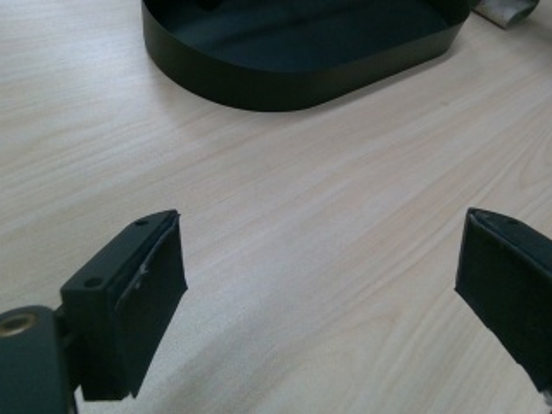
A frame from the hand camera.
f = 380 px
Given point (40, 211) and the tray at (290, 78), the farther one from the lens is the tray at (290, 78).
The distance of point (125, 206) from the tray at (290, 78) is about 11.5 centimeters.
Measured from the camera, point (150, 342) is 8.0 centimeters away.
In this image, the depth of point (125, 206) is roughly 17.6 centimeters.
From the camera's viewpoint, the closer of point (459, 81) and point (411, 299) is point (411, 299).
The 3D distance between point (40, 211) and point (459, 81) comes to 30.6 centimeters.
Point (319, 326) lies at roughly 15.9 centimeters from the camera.
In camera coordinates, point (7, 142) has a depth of 18.4 centimeters.
